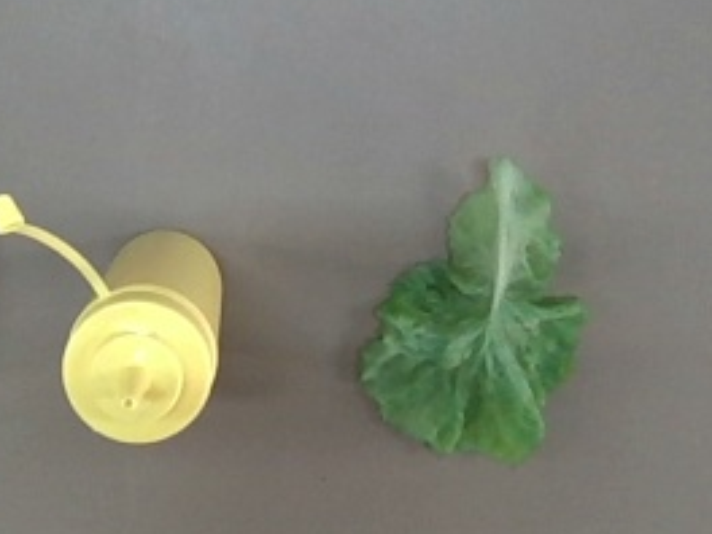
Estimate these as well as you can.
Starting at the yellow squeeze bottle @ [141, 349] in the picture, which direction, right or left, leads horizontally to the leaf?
right
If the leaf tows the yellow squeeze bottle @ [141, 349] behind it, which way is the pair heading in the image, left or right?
right
